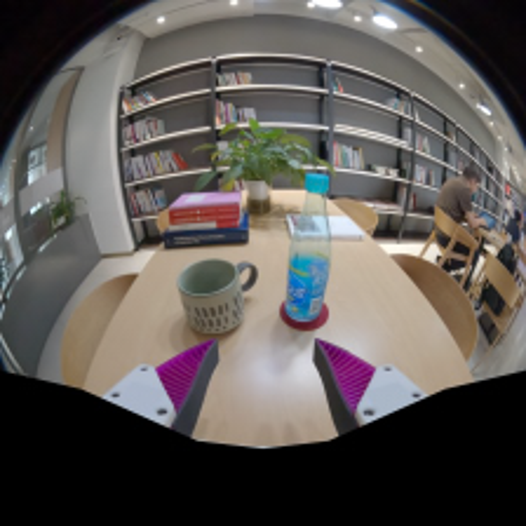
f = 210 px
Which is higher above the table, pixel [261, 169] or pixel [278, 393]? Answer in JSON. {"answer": "pixel [261, 169]"}
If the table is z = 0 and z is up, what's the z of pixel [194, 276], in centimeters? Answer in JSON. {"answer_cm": 7.0}
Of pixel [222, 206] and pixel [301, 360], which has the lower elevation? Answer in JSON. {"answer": "pixel [301, 360]"}
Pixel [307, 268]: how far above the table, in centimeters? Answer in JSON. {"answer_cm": 11.2}
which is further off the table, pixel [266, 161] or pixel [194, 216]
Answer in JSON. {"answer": "pixel [266, 161]"}
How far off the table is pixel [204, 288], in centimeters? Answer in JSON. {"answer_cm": 3.9}
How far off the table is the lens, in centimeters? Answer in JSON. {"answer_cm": 26.5}
